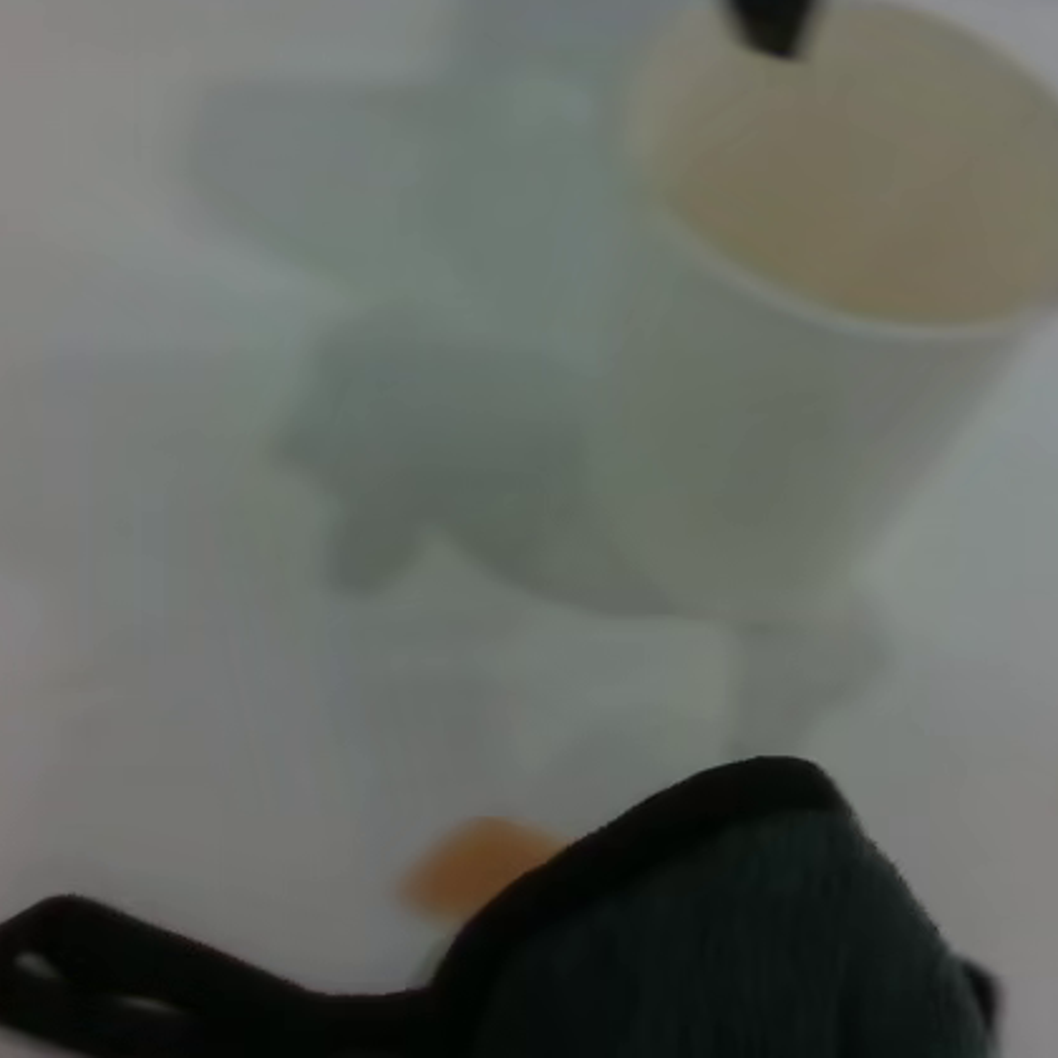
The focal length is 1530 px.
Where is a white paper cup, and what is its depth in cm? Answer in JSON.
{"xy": [782, 404], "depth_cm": 20.6}
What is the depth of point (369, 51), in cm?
33.1
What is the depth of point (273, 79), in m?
0.321
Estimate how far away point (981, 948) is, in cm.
22.2
